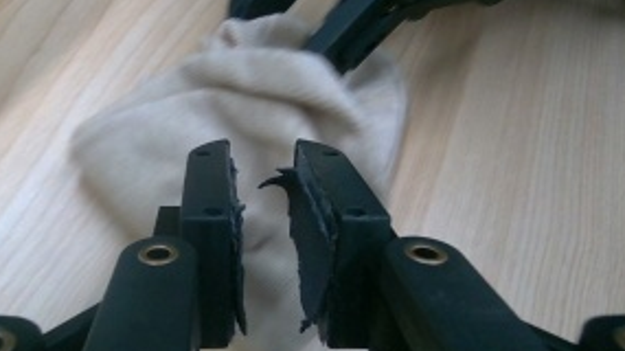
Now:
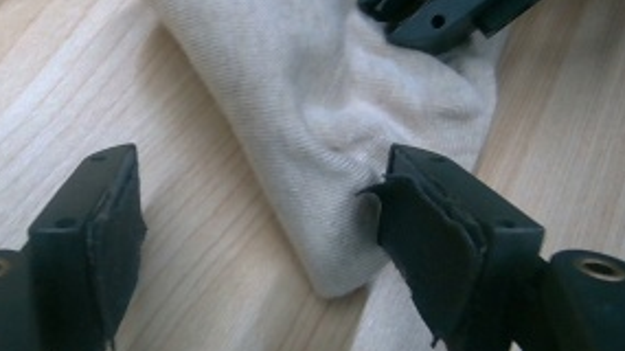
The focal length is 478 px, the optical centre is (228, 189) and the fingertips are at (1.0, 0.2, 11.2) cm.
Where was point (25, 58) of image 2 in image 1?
[2, 184]
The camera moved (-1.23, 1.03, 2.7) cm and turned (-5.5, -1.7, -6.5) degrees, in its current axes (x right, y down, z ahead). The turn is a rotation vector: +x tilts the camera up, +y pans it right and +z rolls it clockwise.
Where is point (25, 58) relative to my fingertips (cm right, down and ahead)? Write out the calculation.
In image 1: (2, 184)
Lens distortion: small
With the camera's turn undone = (2, 184) rotated by (5.5, 1.7, 6.5) degrees = (22, 114)
Disparity in y = 114 - 58 = 56 px
Pixels from centre = 114 - 189 = -75 px
Depth = (focal length * move down - pixels from centre * move ahead) / disparity = (478 * 1.03 - (-75) * 2.7) / 56 = (492.34 - (-202.5)) / 56 = 694.84 / 56 = 12.4 cm
Right of the camera = (x - centre x) * depth / focal length = (25 - 228) * 12.4 / 478 = -5.3 cm
Down from the camera = (y - centre y) * depth / focal length = (58 - 189) * 12.4 / 478 = -3.4 cm
Offset = (right, down, depth) - fingertips = (-5.3, -3.4, 12.4) - (1.0, 0.2, 11.2) = (-6.3, -3.6, 1.2) cm
Between the fingers? no
